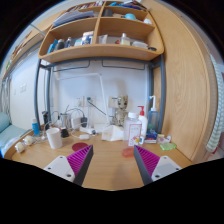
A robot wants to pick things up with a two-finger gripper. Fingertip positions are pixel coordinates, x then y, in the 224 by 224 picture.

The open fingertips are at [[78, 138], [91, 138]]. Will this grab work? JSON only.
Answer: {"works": true}

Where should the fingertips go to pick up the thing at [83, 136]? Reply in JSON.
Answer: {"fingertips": [[77, 138], [92, 138]]}

